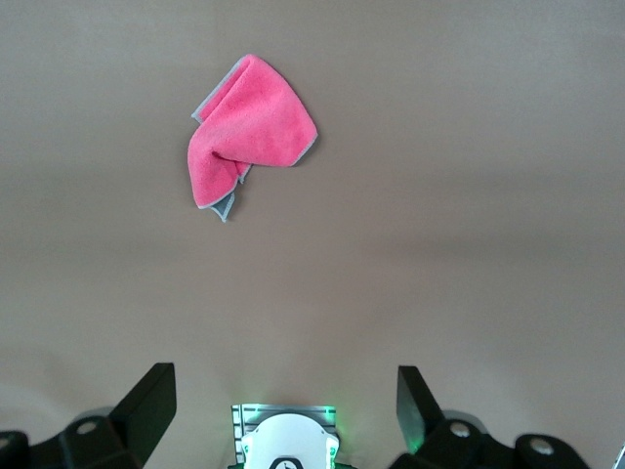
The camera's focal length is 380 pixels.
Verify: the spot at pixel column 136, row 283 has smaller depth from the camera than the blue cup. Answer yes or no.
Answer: I can't spot any blue cup.
How far off is the towel from whoever took this picture?
Answer: About 47.5 centimetres.
